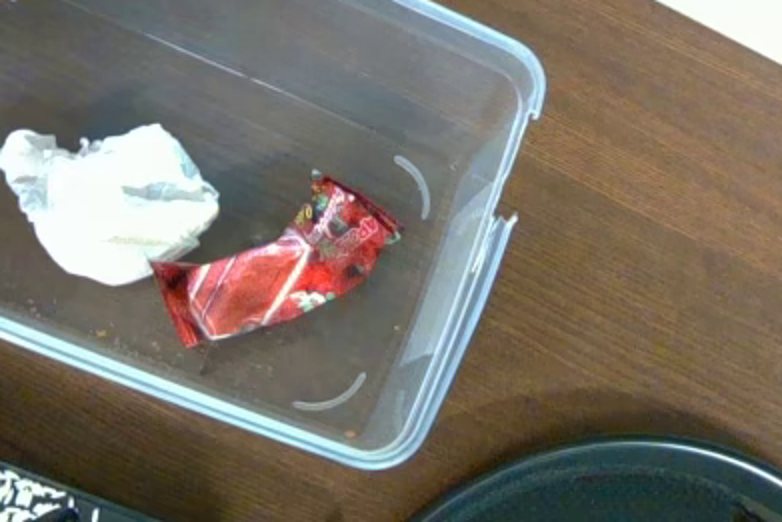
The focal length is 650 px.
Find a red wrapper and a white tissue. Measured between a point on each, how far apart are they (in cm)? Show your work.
Red wrapper: pixel (277, 269), depth ≈ 29.0 cm
White tissue: pixel (105, 199), depth ≈ 29.0 cm
Gap across the image ≈ 8.3 cm
Depth gap = 29.0 − 29.0 = 0.0 cm
Total distance = √(gap across the image² + depth gap²) = √(8.3² + 0.0²) = 8.3 cm
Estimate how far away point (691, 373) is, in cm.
36.4
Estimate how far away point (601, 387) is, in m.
0.353
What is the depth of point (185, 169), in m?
0.311
